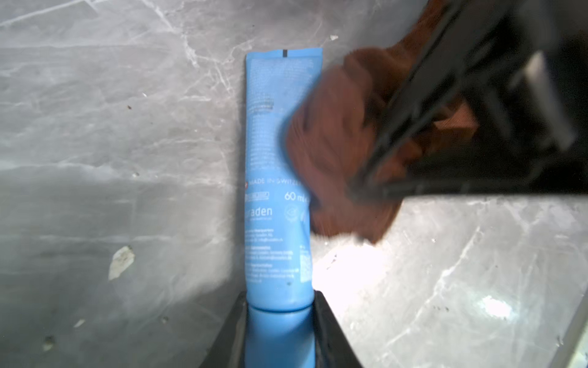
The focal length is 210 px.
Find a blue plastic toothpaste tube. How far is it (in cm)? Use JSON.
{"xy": [282, 72], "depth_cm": 10.7}
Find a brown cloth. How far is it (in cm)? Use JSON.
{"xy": [333, 127], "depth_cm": 9.5}
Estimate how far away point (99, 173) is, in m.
0.098
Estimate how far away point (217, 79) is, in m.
0.120
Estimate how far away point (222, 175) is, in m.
0.108
